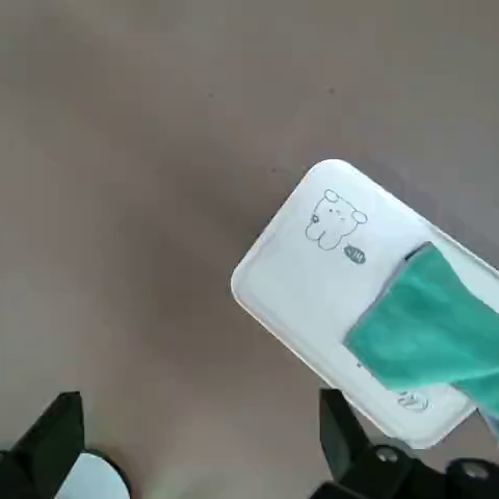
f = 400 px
[request] Compared with the jaws, is the cloth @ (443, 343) on the left or the right?
[reply] Right
[request] How deep is the cloth relative to the fingertips, in the gripper's pointing direction?
[reply] ~25.0 cm
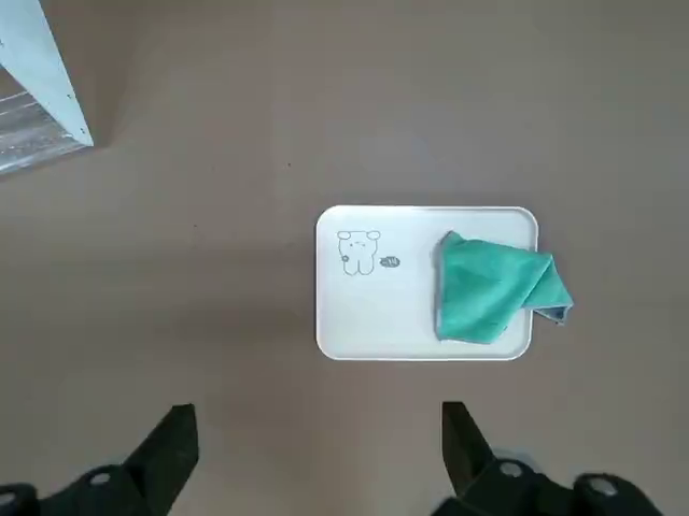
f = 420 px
[request] Compared with the jaws, is the cream tray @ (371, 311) on the left or the right?
[reply] Right
[request] How deep is the cream tray relative to the fingertips, in the gripper's pointing direction?
[reply] ~43.6 cm
